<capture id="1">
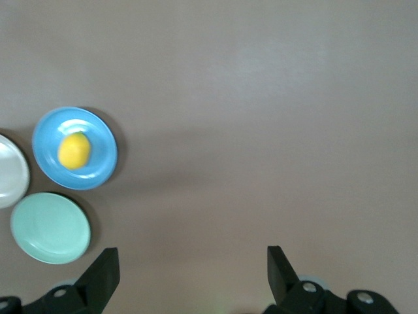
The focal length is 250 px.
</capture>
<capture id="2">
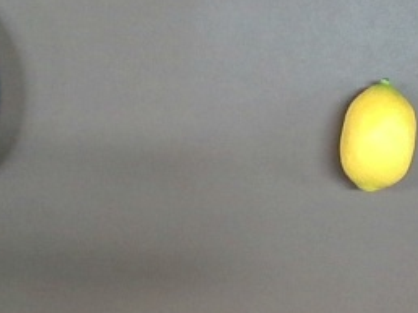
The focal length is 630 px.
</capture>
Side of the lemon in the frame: right.
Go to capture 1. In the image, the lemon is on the left.
